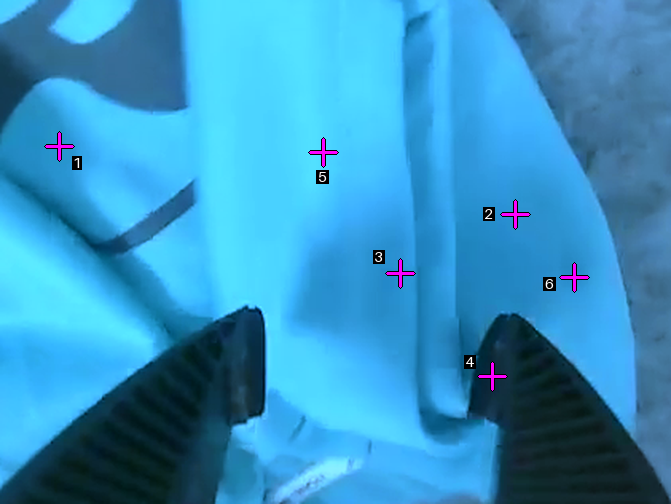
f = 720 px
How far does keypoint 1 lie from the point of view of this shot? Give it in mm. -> It's 158 mm away.
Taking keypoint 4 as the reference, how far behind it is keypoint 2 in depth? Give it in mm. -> It's 35 mm farther away.
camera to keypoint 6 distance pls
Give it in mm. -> Keypoint 6 sits about 158 mm away.
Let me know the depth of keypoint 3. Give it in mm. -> 142 mm.
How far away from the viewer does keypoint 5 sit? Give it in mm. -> Its depth is about 140 mm.
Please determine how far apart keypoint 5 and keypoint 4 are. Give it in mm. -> That's roughly 53 mm.
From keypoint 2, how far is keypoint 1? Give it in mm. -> 100 mm
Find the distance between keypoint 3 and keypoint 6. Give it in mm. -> roughly 41 mm
